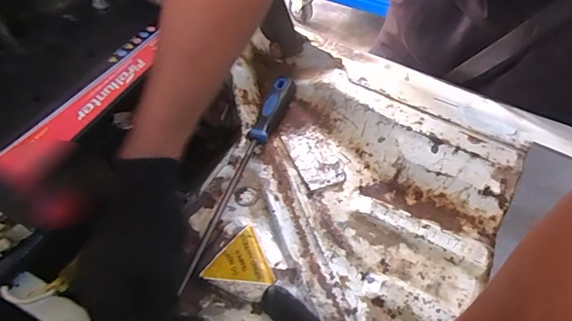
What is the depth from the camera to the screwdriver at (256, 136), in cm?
43.7
